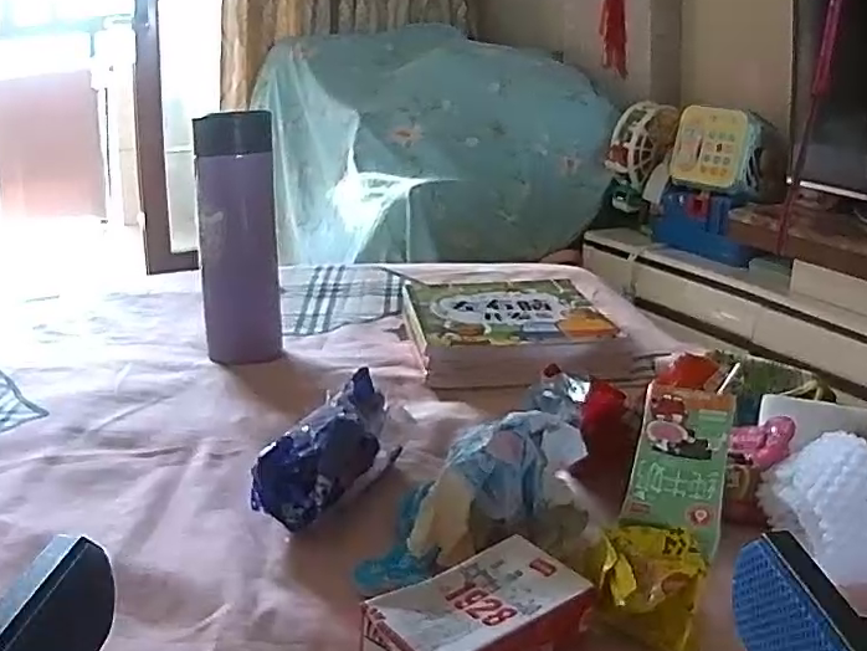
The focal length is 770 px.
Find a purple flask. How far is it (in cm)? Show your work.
Pixel: (239, 239)
Edge pixels: (199, 240), (275, 236)
Span in the image = sqrt((275 - 199)**2 + (240 - 236)**2) = 76 px
Physical span ~ 5.8 cm
Distance from the camera = focal length * physical span / span in the image = 770 * 5.8 / 76 = 58.8 cm
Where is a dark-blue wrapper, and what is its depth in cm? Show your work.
Pixel: (323, 465)
Edge pixels: (298, 424), (354, 490)
Span in the image = sqrt((354 - 298)**2 + (490 - 424)**2) = 87 px
Physical span ~ 4.3 cm
Distance from the camera = focal length * physical span / span in the image = 770 * 4.3 / 87 = 38.1 cm
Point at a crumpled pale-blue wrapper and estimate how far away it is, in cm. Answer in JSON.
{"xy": [497, 481], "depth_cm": 32.2}
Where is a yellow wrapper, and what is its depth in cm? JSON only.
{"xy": [652, 583], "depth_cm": 27.6}
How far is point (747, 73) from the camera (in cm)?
172.0
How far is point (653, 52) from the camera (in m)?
1.89
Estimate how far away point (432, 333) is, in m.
0.55
